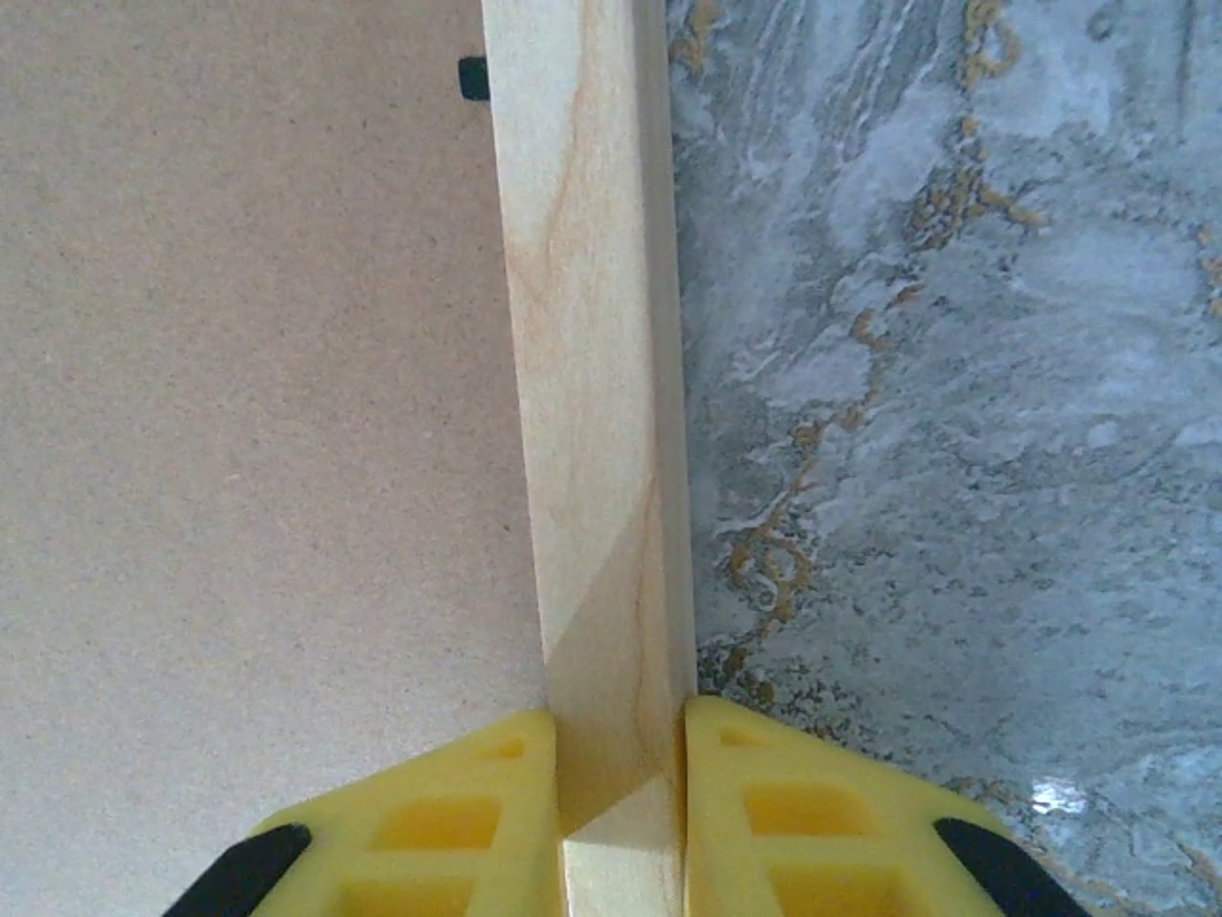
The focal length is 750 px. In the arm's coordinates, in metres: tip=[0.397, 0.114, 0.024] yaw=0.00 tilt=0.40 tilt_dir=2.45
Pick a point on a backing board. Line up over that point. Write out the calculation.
Backing board: pixel (249, 383)
Spot straight below the gripper: (622, 741)
Error right in the image: about -0.059 m
Error up in the image: about 0.044 m
Image right, in the arm's axes = (cos(yaw), sin(yaw)) = (cos(0.00), sin(0.00)) = (1.000, 0.000)
Image up, in the arm's axes = (-sin(yaw), cos(yaw)) = (0.000, 1.000)
Move = error right * image right + error up * image up = -0.059 * (1.000, 0.000) + 0.044 * (0.000, 1.000) = (-0.059, 0.044) m
New position = tip + move = (0.397, 0.114) + (-0.059, 0.044) = (0.338, 0.158) m
Length of the move = sqrt((-0.059)^2 + 0.044^2) = 0.074 m
Lined up already (within 0.02 m)? 0.074 >= 0.02, so no
